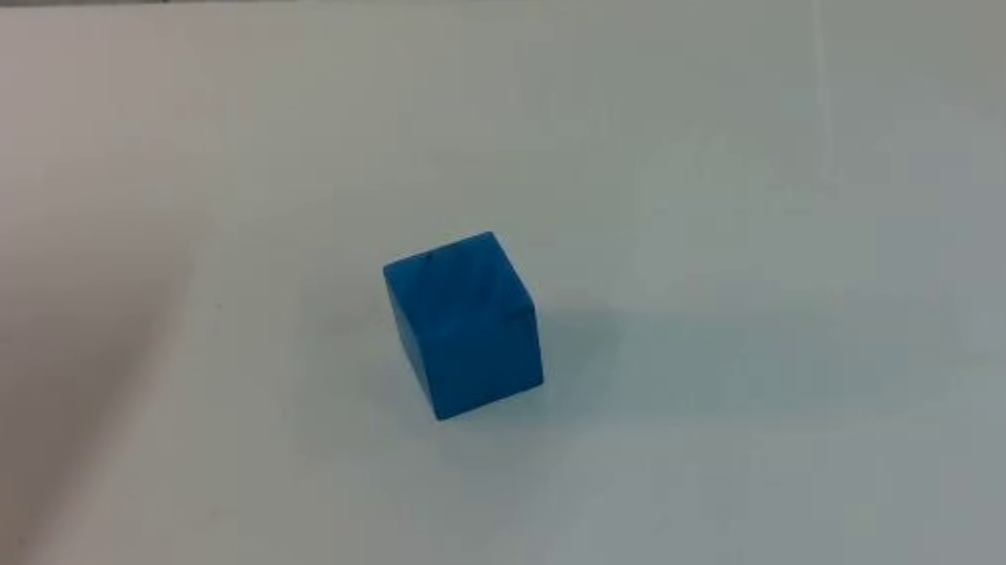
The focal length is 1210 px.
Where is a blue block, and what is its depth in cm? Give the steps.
Pixel: (462, 304)
Edges: (441, 249), (495, 399)
Apparent size = √((495 − 441)² + (399 − 249)²) = 159 px
True size ≈ 6.6 cm
Distance from the camera = focal length × true size ÷ apparent size = 1210 × 6.6 ÷ 159 = 50.2 cm
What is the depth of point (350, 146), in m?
0.64
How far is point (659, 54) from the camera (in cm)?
67.4
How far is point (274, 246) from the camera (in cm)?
58.7
